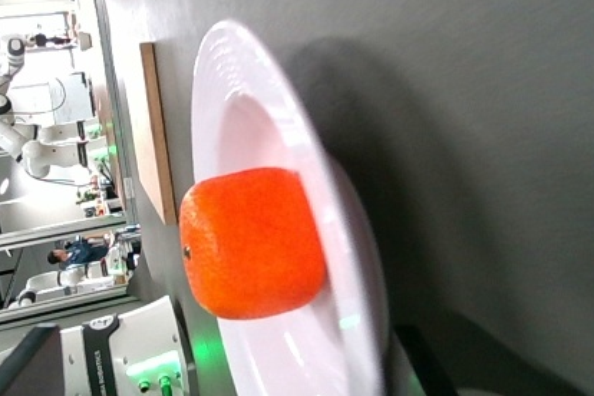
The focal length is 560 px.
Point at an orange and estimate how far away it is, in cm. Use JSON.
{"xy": [251, 241], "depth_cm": 20.8}
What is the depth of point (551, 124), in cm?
11.8
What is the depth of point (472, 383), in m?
0.159
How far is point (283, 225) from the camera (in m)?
0.210
